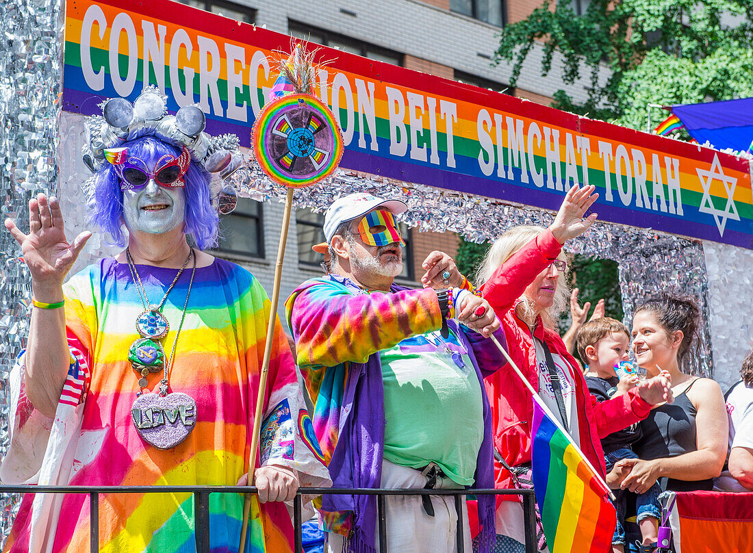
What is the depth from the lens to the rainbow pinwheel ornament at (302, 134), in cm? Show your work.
Opposite edges: (297, 93), (297, 187)
True size across the view ≈ 28.2 cm
Apparent size = 187 − 93 = 94 px
Focal length ≈ 900 px
Distance = focal length × true size / apparent size = 900 × 28.2 / 94 = 270.0 cm
